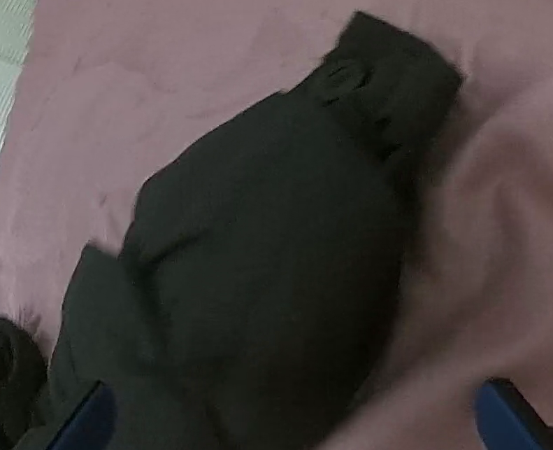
### How far does the camera sit from pixel (333, 246)?
It's roughly 128mm from the lens.

### What's the camera depth reading for pixel (479, 369)?
Close to 103mm.

### Which is closest to the camera between pixel (396, 439) and pixel (90, 4)?
I'd say pixel (396, 439).

### Could you tell me how far apart pixel (396, 439) and pixel (333, 246) really are?
62mm or so.

